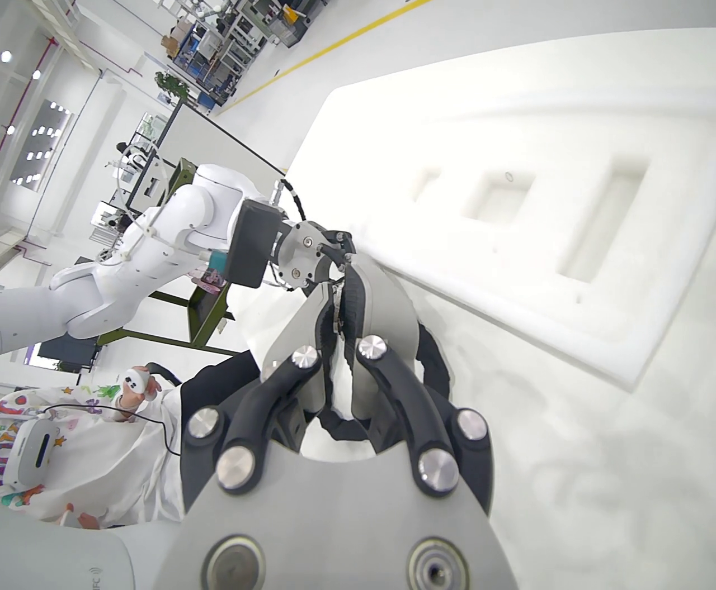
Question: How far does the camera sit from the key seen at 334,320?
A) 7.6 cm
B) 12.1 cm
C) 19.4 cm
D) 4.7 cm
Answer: B)

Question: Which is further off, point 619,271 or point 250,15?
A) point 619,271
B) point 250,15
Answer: B)

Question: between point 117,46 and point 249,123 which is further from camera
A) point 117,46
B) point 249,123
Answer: A)

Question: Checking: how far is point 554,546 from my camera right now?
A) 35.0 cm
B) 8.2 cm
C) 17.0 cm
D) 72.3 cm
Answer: C)

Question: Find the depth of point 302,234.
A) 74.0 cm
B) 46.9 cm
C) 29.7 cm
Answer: C)

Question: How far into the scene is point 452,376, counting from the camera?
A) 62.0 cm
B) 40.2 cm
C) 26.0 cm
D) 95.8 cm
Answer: C)

